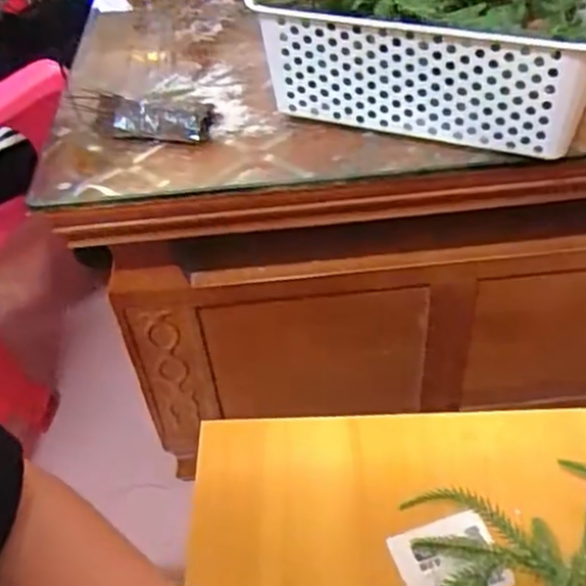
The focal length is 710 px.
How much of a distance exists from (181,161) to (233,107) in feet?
0.294

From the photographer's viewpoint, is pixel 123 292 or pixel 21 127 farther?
pixel 21 127

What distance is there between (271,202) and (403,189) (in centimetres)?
12.1

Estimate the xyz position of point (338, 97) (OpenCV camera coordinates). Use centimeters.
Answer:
(4.2, -18.0, 64.8)

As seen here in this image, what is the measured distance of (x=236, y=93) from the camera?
737mm

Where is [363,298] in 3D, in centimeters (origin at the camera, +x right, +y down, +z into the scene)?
(7.9, 0.6, 78.5)

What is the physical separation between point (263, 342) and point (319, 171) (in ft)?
0.862

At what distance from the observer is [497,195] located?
65.3 centimetres

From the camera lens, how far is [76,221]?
2.119 ft

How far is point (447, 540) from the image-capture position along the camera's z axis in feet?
1.359

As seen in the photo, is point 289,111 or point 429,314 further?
point 429,314

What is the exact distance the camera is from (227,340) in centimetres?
81.5

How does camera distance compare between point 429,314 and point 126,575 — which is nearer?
point 126,575

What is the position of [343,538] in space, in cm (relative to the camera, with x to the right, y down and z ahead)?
(3.1, 15.3, 44.2)

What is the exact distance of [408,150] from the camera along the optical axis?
0.653m

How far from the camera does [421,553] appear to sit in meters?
0.413

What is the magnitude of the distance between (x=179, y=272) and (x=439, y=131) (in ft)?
0.997

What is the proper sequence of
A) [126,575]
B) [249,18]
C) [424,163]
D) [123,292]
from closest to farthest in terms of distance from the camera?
[126,575]
[424,163]
[123,292]
[249,18]

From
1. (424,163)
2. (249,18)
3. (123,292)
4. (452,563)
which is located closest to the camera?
(452,563)

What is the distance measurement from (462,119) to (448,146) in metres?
0.033

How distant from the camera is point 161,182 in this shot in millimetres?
640

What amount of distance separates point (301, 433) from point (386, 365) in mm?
408

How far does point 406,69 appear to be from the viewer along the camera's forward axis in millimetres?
598
